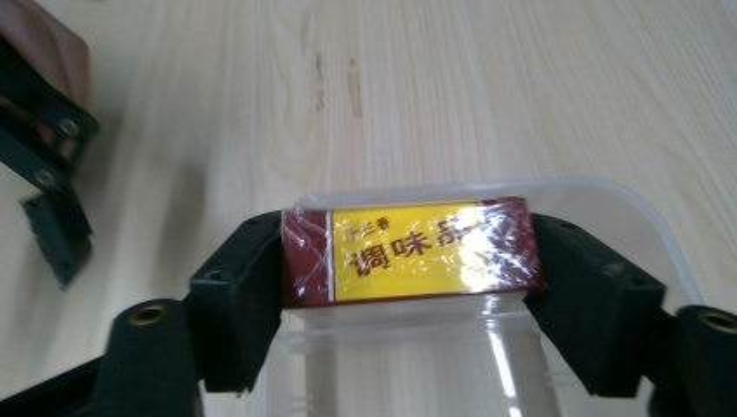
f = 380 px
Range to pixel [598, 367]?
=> Maybe 6.9 centimetres.
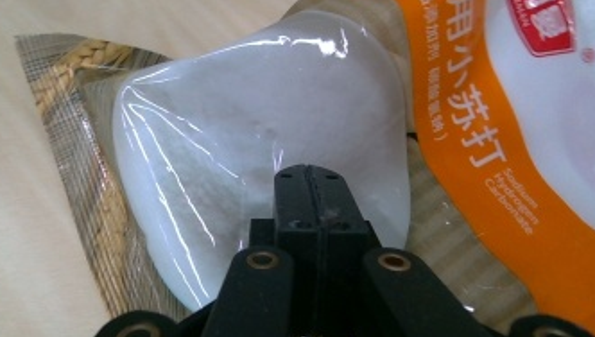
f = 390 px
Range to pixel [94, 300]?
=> Maybe 11.7 centimetres.
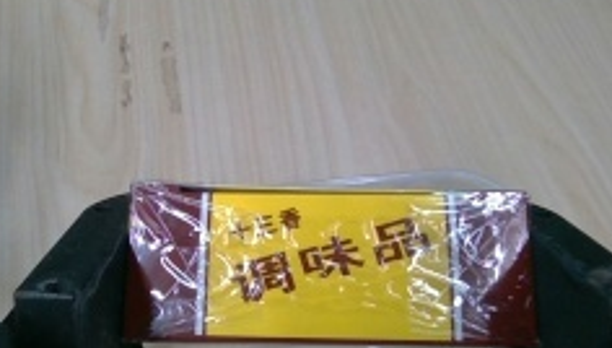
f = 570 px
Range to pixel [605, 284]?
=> Maybe 7.0 centimetres.
